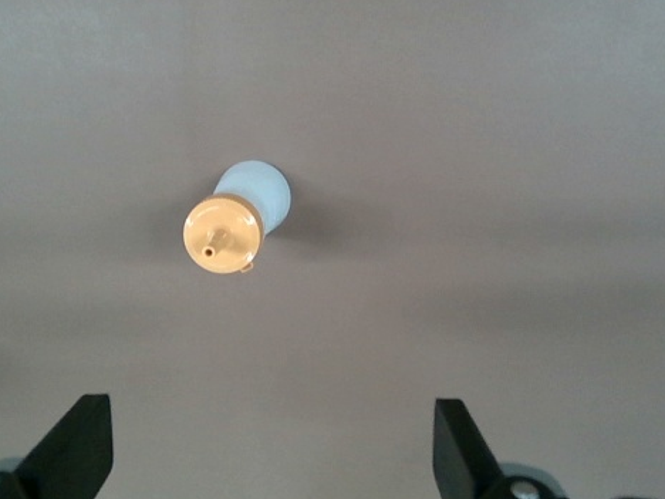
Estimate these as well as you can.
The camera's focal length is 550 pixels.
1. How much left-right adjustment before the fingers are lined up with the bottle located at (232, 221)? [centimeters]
Left 4.2 centimetres.
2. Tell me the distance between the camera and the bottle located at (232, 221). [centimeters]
37.2 centimetres.
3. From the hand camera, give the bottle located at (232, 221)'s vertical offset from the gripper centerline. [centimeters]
Up 2.8 centimetres.
